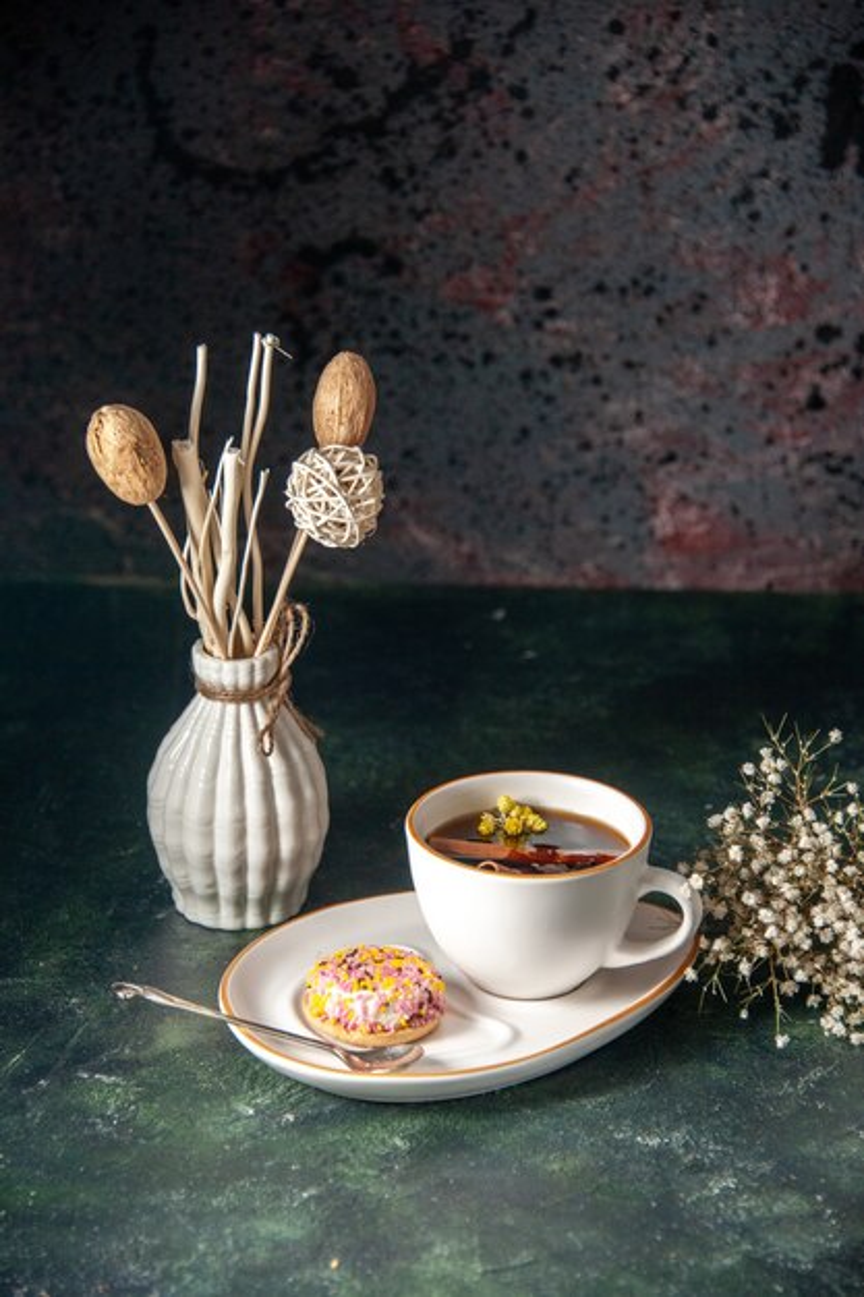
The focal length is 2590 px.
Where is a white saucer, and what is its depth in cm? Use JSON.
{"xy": [469, 1016], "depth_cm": 107.6}
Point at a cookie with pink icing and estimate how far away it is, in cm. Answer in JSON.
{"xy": [373, 995], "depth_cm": 104.8}
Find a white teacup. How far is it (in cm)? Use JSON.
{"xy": [541, 908], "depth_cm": 104.1}
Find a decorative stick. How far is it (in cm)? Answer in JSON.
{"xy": [330, 429], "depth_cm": 111.5}
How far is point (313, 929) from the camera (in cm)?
112.6
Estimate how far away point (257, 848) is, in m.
1.150
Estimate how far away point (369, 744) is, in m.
1.394
